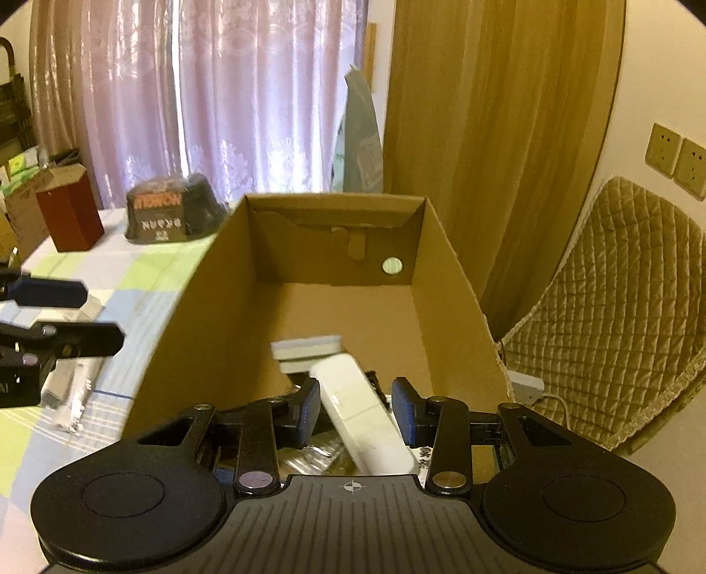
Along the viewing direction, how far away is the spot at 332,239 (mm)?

385 mm

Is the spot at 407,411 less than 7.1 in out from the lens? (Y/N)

Y

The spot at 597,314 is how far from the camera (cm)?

51.4 cm

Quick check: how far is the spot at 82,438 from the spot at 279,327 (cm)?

26.5 cm

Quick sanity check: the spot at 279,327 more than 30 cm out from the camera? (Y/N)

Y

